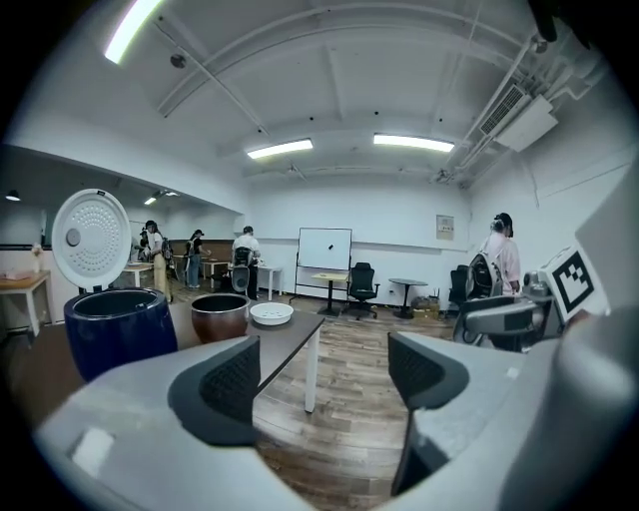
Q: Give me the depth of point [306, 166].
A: roughly 305 centimetres
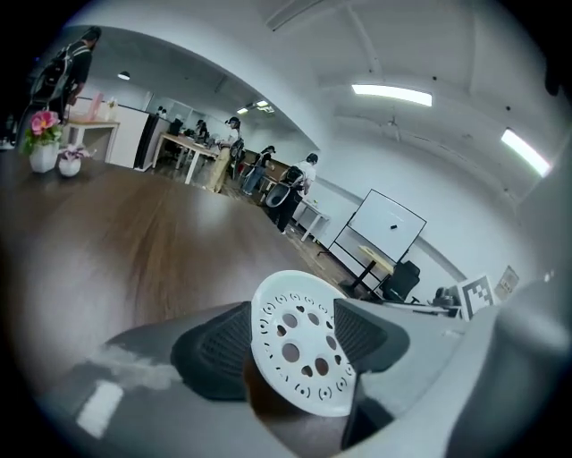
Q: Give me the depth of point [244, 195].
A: roughly 347 centimetres
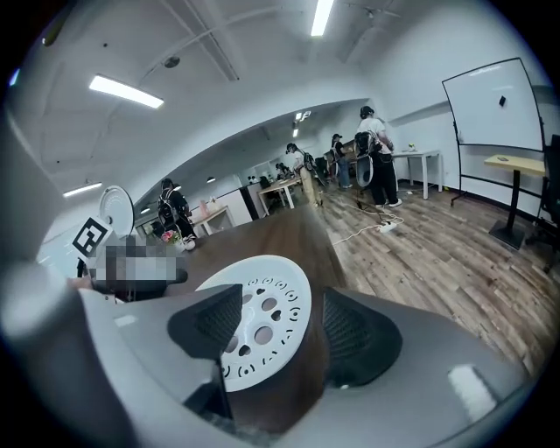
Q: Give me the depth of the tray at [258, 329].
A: roughly 16 centimetres
